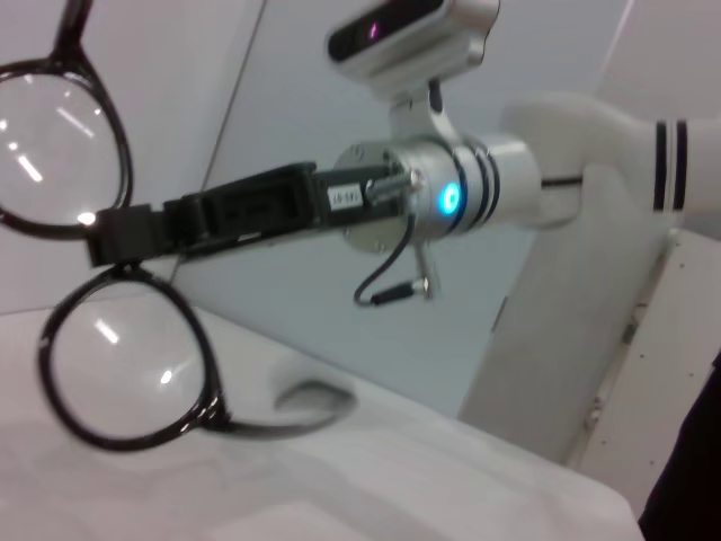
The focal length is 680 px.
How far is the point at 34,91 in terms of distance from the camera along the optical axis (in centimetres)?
51.1

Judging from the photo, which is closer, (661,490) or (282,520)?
(282,520)

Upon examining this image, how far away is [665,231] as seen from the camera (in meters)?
1.753

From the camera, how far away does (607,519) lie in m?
0.650

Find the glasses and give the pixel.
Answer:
(125, 361)

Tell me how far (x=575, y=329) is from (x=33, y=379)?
1.492 meters

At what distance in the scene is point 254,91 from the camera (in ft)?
2.647

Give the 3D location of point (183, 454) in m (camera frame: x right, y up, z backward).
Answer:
(-0.115, -0.123, -0.466)

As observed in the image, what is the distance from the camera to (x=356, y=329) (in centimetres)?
79.4

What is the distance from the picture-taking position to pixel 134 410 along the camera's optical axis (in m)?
0.503

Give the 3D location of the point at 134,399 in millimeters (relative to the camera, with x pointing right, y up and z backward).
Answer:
(-165, -96, -522)

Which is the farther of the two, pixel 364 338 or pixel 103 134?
pixel 364 338

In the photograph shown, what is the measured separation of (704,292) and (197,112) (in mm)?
1394

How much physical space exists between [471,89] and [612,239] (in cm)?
108.5

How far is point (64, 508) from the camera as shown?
364 millimetres

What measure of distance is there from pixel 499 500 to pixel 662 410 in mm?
1289

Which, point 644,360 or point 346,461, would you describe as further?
point 644,360

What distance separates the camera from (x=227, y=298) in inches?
32.62
